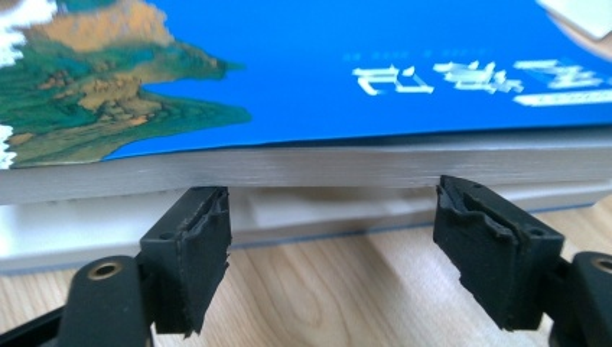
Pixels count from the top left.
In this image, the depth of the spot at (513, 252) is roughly 0.06 m.
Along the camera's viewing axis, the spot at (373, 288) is 0.12 m out.
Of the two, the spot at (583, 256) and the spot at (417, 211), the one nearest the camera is the spot at (583, 256).
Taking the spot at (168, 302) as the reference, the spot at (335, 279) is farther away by 0.05 m.
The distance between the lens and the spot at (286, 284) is 0.12 m.
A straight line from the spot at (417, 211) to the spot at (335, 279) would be 0.04 m long.
